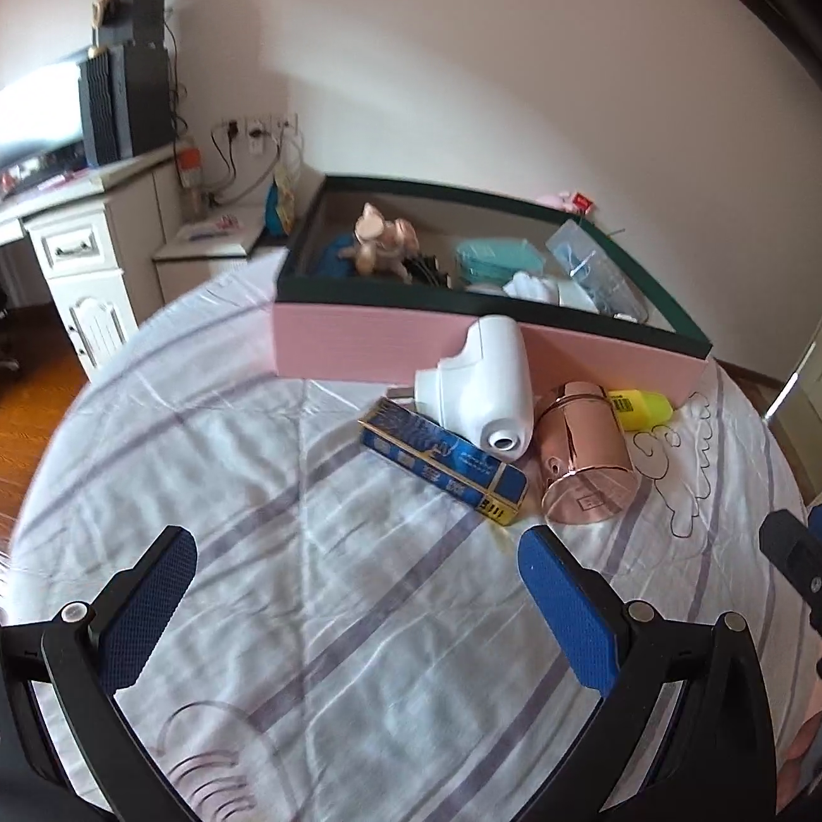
**Camera distance of the yellow tube? (Unit: centimeters) Say it as you would aloud.**
nineteen centimetres

**Next: the pink box or the desk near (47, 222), which is closer to the camera?**
the pink box

**Determine the physical width of the blue carton. (Unit: centimeters) Say it as you would aloud.**
two centimetres

**What is the distance between the camera and the striped bedsheet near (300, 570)? (Unit: centimeters) Say it as you would aloud.**
thirteen centimetres

**Distance of the pink box near (394, 348) relative to the rose-gold jar near (584, 456)? (Unit: centimeters) Say it as you would aloud.**
ten centimetres

